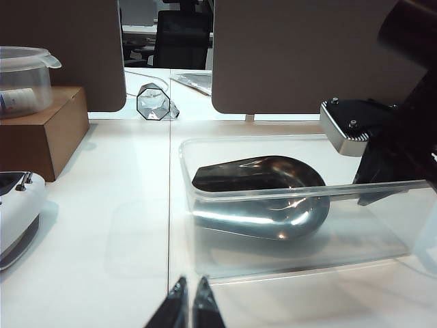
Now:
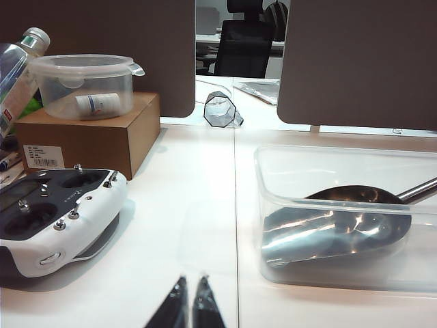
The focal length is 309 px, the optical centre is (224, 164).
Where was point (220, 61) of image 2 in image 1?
[158, 52]
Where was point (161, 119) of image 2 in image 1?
[89, 114]
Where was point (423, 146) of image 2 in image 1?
hidden
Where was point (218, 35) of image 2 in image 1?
[155, 26]
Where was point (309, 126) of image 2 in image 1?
[244, 115]
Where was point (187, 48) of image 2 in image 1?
[112, 38]
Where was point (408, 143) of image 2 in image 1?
hidden
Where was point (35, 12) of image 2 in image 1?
out of view
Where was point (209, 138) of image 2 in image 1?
[144, 132]
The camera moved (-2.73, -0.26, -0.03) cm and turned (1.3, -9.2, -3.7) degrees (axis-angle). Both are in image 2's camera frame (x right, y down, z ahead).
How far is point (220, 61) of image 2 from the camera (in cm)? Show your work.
Match in image 1: (158, 52)
Lens distortion: small
Corrected for the turn = (158, 52) rotated by (-1.3, 9.2, 3.7) degrees = (216, 60)
Disparity in x = 216 - 220 = -4 px, too small to triangulate
Depth: about 234.0 cm
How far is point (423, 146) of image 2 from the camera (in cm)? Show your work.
Match in image 1: hidden, so can't triangulate
Depth: about 71.6 cm
